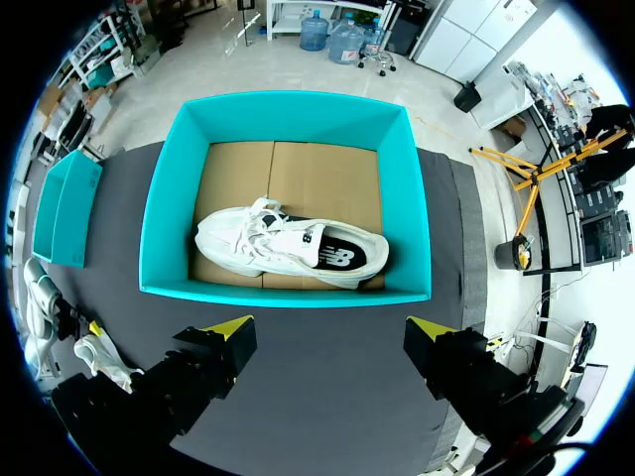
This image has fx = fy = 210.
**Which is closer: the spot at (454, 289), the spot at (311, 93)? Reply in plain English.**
The closer one is the spot at (311, 93).

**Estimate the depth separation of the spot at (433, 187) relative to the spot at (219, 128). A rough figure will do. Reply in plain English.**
Something like 11 centimetres.

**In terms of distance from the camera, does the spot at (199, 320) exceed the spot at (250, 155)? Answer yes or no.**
No.

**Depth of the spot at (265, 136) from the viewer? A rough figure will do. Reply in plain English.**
I'd estimate 35 centimetres.

